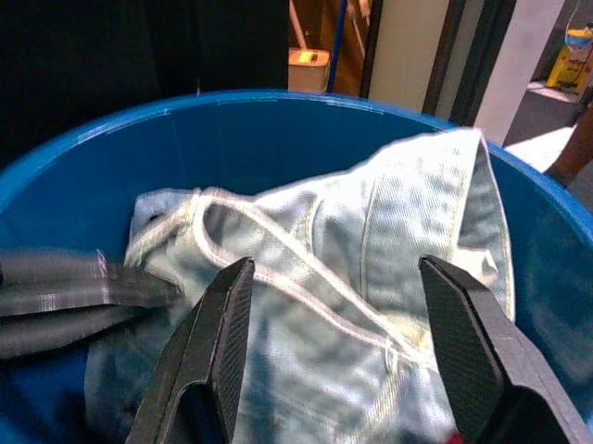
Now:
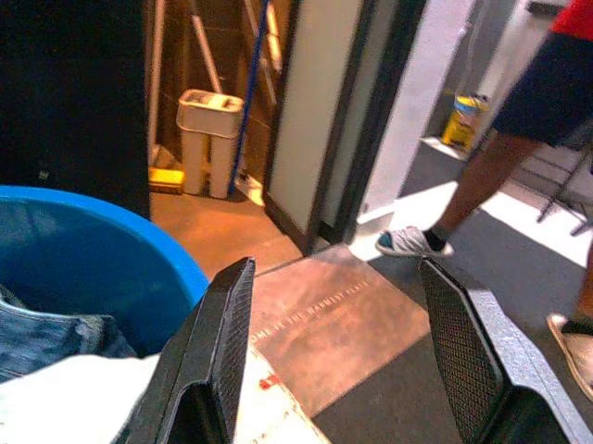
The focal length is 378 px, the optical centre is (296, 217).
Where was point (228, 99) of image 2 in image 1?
[315, 53]
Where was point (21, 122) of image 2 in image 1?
[182, 34]
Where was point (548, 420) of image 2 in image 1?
on the gripper
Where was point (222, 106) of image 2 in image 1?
[310, 61]
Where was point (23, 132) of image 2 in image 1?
[183, 45]
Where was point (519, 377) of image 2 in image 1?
on the gripper
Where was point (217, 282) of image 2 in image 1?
on the gripper
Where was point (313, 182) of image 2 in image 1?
hidden
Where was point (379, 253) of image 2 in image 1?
hidden
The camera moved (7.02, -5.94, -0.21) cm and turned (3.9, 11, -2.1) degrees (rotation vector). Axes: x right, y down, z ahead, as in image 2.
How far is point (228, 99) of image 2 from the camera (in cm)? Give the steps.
Same point in image 1: (315, 53)
Lens distortion: small
With the camera's turn undone = (315, 53) rotated by (-3.9, -11, 2.1) degrees = (248, 81)
Shift in x = 248 - 228 = 20 px
Pixels from centre = 248 - 296 = -48 px
Depth = (focal length * move right - pixels from centre * move ahead) / shift = (378 * 7.02 - (-48) * (-0.21)) / 20 = (2653.56 - 10.08) / 20 = 2643.48 / 20 = 132.2 cm
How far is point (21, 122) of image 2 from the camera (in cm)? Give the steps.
Same point in image 1: (182, 34)
Lens distortion: small
With the camera's turn undone = (182, 34) rotated by (-3.9, -11, 2.1) degrees = (109, 46)
Shift in x = 109 - 21 = 88 px
Pixels from centre = 109 - 296 = -187 px
Depth = (focal length * move right - pixels from centre * move ahead) / shift = (378 * 7.02 - (-187) * (-0.21)) / 88 = (2653.56 - 39.27) / 88 = 2614.29 / 88 = 29.7 cm
